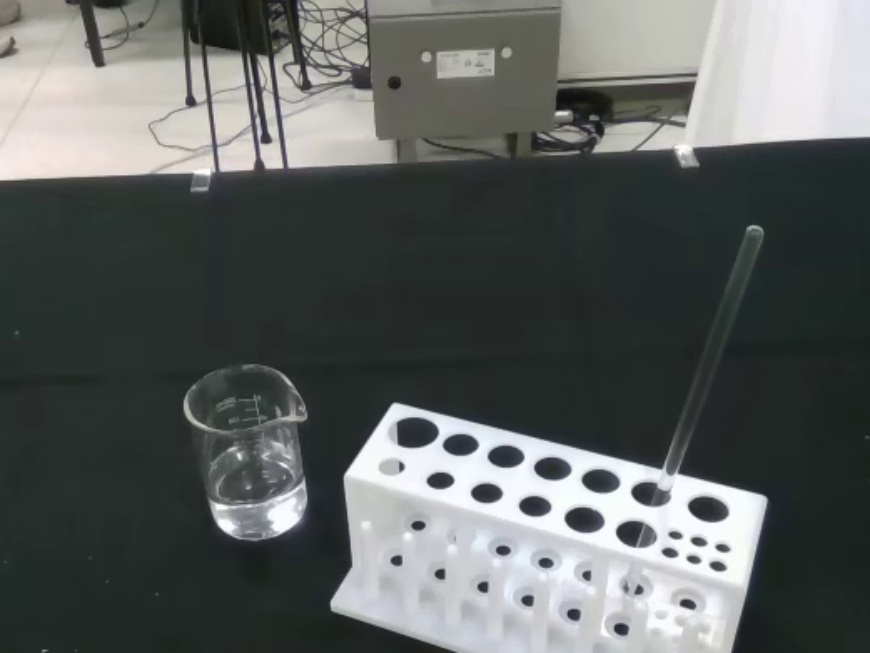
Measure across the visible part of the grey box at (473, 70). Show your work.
Real span: about 43.0 cm
Endpoints: (373, 70), (556, 70)
Span in pixels = 556 - 373 = 183 px
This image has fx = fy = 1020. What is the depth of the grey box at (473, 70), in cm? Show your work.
Depth = focal length * real span / span in pixels = 1020 * 43.0 / 183 = 239.7 cm
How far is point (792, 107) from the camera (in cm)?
153.5
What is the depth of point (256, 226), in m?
0.974
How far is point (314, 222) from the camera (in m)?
0.977
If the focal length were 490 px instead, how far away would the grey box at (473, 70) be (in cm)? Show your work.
Depth = focal length * real span / span in pixels = 490 * 43.0 / 183 = 115.1 cm
